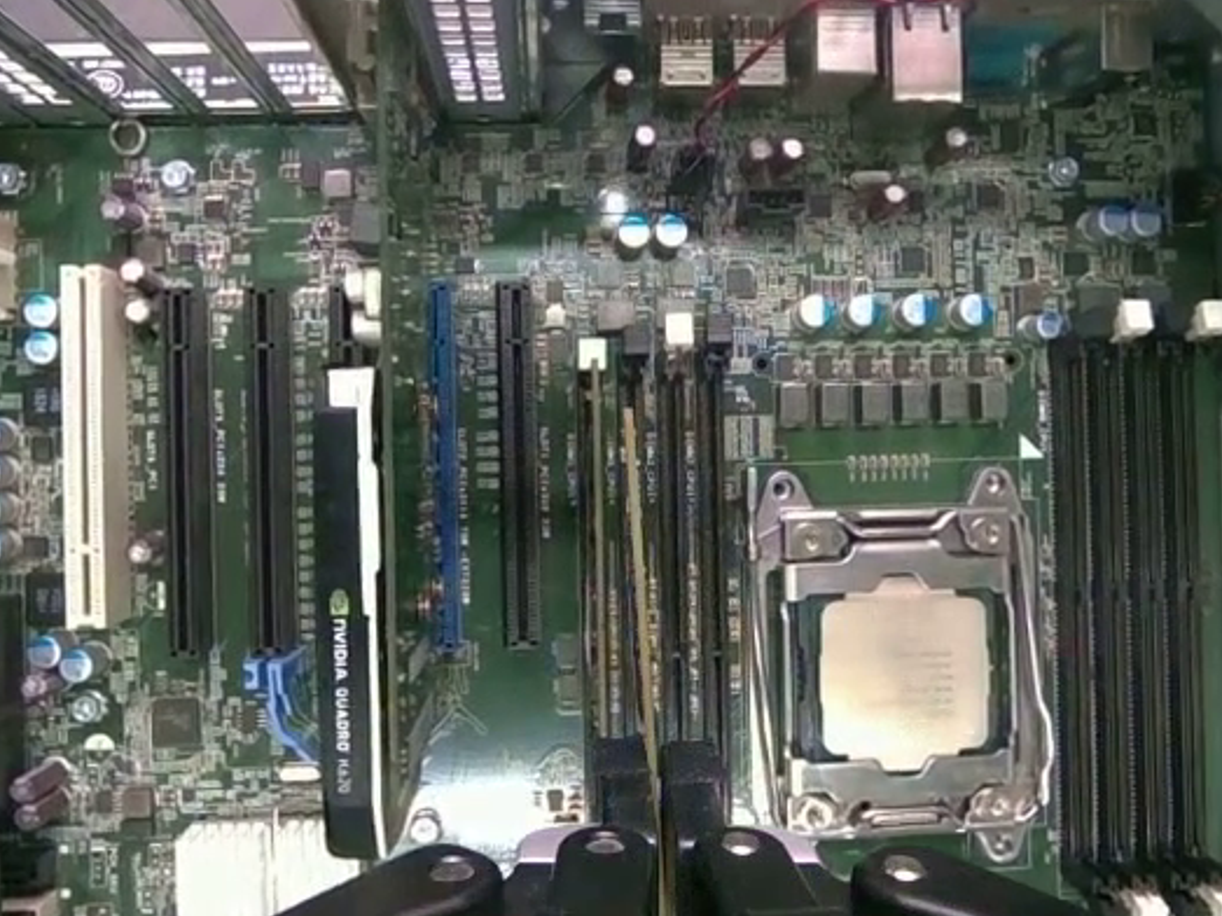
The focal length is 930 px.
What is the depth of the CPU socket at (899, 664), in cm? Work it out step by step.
Physical size: about 8.2 cm
Endpoints: (896, 507), (903, 830)
Apparent size = sqrt((903 - 896)^2 + (830 - 507)^2) = 323 px
Depth = focal length * physical size / apparent size = 930 * 8.2 / 323 = 23.6 cm
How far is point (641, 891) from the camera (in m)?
0.10
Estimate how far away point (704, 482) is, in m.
0.24
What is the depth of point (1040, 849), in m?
0.24
